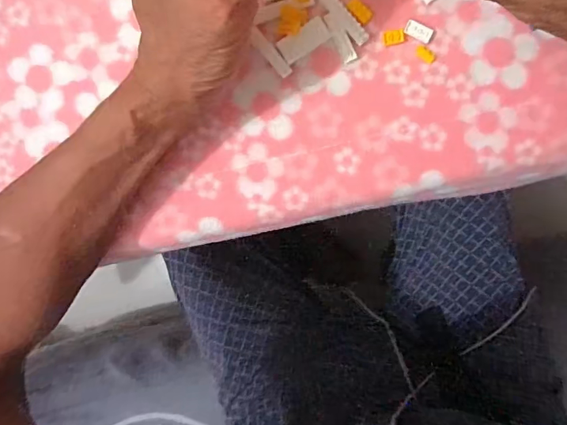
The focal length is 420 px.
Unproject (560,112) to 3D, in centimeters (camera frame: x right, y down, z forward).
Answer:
(16.7, -6.0, 24.7)

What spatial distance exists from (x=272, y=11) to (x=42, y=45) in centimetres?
15.7

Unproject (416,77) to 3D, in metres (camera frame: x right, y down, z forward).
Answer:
(0.083, -0.083, 0.257)

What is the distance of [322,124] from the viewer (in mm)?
266

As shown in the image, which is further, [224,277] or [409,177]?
[224,277]

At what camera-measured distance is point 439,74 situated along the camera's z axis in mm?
253

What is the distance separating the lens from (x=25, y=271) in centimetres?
24.1

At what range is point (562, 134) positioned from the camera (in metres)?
0.248

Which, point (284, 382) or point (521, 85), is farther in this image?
point (284, 382)

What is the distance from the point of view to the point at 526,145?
0.251 metres

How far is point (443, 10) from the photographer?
25.3 centimetres

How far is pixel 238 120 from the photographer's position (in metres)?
0.273

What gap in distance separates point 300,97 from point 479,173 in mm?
121

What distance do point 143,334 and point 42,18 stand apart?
0.561 meters

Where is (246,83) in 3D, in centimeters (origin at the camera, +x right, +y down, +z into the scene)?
(-2.3, -8.2, 27.1)

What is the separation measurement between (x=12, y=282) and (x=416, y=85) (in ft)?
0.850

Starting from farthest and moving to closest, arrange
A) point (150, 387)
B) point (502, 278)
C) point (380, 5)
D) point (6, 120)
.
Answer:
point (150, 387)
point (502, 278)
point (6, 120)
point (380, 5)

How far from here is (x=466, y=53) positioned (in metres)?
0.253

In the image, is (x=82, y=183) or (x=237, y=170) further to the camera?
(x=237, y=170)

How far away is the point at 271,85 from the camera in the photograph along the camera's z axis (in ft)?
0.881

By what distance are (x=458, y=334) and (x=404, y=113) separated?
0.315 meters

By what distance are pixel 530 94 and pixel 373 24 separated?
0.105 metres

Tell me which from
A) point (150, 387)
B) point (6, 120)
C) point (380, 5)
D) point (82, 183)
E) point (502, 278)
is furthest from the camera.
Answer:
point (150, 387)
